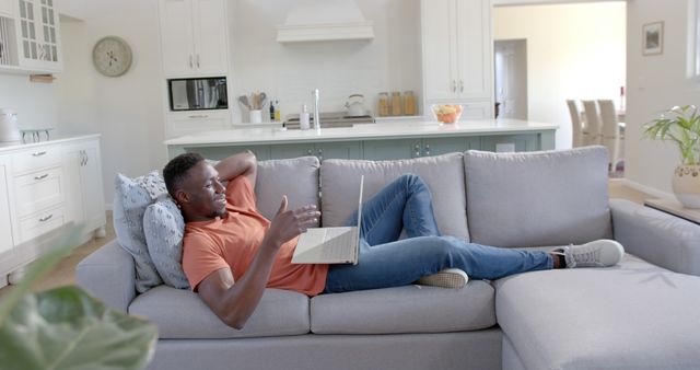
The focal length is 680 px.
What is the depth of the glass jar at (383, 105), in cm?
721.1
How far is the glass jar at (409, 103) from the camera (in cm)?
718.4
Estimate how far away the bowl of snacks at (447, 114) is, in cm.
500.2
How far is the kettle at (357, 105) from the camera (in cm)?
712.5
